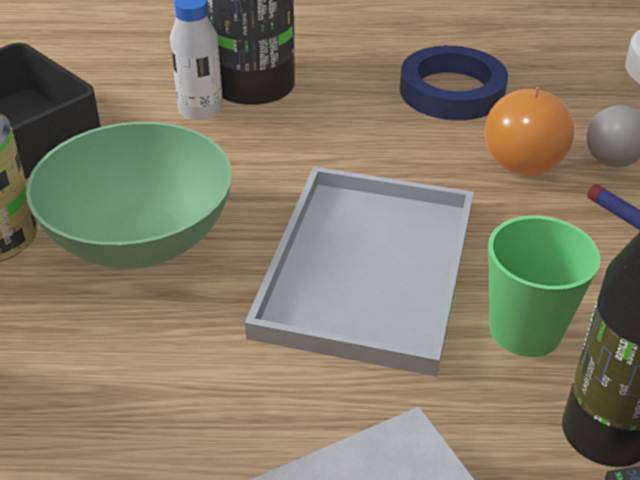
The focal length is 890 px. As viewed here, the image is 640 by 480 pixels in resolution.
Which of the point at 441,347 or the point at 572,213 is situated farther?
the point at 572,213

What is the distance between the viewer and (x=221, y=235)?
755 millimetres

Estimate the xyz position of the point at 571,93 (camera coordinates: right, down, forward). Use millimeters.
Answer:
(264, -154, 929)

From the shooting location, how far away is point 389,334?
2.184 ft

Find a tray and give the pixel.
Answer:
(365, 271)

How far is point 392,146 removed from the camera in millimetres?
855

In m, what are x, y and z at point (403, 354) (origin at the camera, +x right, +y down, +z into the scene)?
(0.060, 0.082, 0.633)

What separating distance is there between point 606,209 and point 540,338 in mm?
198

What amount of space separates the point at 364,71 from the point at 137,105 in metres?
0.245

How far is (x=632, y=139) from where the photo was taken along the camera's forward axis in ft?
2.599

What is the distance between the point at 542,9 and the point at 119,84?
513 millimetres

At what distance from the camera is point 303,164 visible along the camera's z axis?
83.2 centimetres

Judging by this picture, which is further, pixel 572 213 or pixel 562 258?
pixel 572 213

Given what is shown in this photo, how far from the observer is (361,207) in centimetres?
78.0

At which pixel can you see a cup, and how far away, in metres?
(540, 261), 0.666 metres

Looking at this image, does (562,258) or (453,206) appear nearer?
(562,258)

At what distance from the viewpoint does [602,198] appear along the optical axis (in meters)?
0.777

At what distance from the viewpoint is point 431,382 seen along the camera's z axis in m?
0.635

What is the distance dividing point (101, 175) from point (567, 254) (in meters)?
0.400
